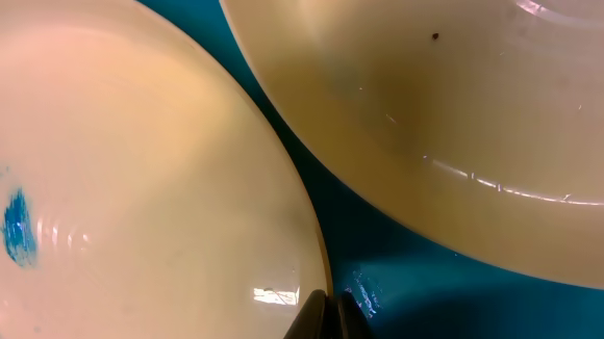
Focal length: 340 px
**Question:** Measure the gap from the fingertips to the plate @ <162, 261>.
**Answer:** 68 mm, roughly.

